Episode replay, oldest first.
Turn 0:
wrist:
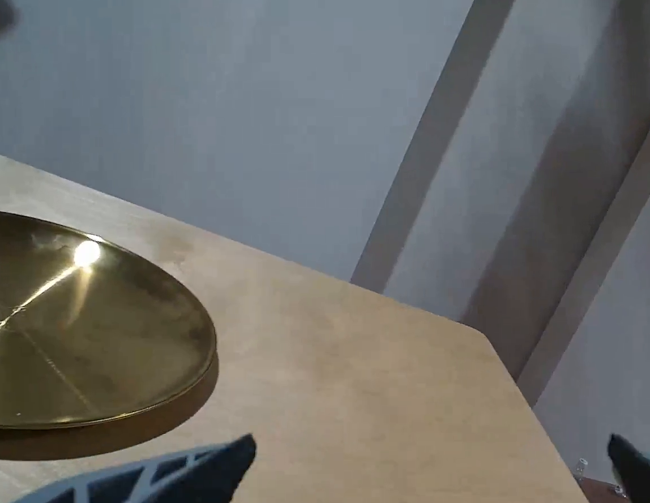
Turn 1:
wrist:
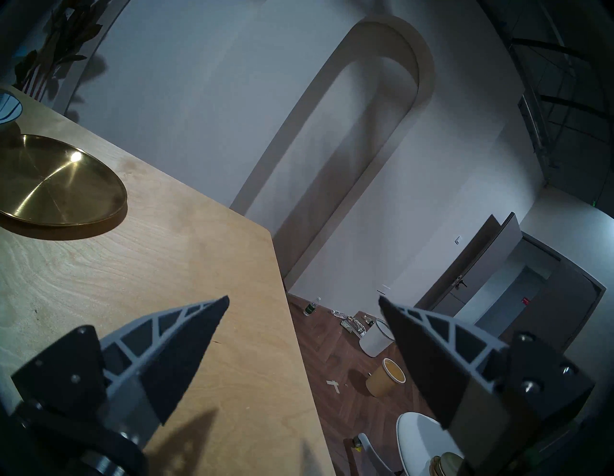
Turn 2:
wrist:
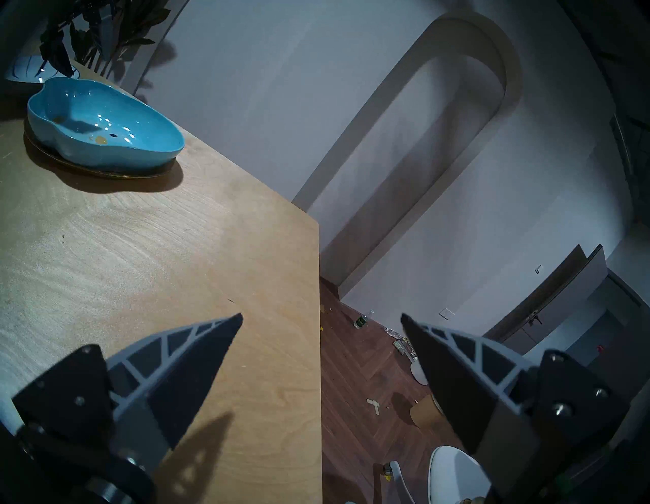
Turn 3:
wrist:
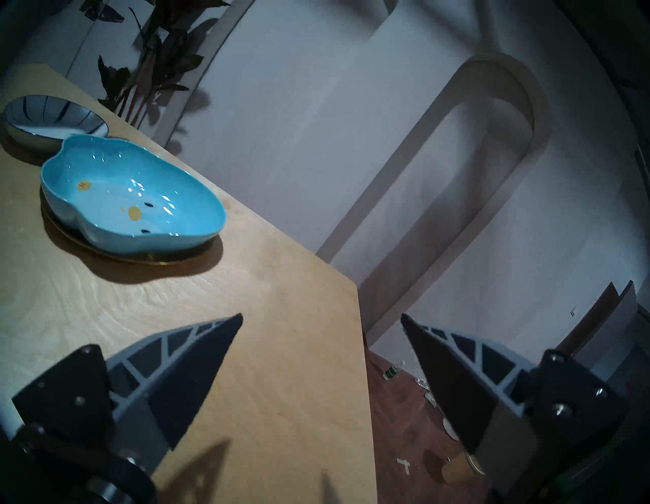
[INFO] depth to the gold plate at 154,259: 25 cm.
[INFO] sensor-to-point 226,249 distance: 38 cm.
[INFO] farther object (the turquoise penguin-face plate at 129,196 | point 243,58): Point 243,58.
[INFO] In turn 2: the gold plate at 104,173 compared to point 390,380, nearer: The gold plate at 104,173.
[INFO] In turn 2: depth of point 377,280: 200 cm.
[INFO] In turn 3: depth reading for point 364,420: 27 cm.
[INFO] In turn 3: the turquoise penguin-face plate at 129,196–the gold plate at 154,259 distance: 14 cm.
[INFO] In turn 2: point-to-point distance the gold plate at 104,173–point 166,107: 170 cm.
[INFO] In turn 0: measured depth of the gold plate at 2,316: 32 cm.
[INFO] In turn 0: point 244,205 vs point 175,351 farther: Point 244,205.
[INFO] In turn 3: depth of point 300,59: 142 cm.
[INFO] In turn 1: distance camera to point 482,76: 162 cm.
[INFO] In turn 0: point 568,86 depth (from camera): 172 cm.
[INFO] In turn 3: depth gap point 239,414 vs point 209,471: 5 cm.
